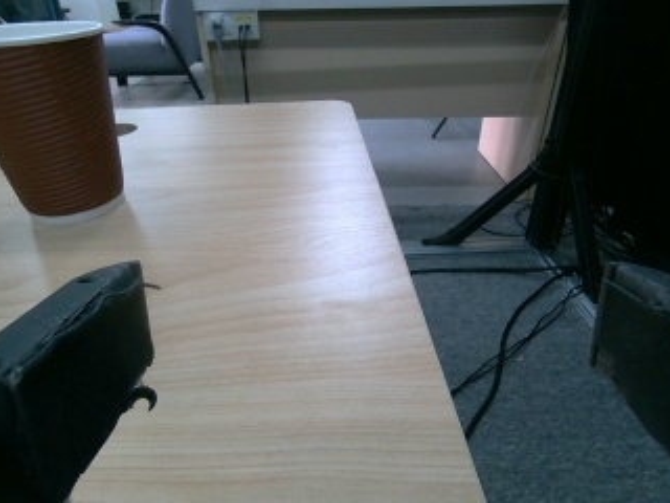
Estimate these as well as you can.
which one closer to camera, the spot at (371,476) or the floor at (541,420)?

That would be the spot at (371,476).

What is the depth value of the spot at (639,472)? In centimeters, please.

Estimated at 80.3 cm.

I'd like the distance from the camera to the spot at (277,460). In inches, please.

It's roughly 5.9 in from the lens.

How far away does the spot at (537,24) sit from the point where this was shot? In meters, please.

Its depth is about 1.455 m.

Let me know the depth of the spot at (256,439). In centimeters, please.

Its depth is about 15.7 cm.

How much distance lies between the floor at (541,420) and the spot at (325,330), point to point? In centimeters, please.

Roughly 86.5 cm in a straight line.

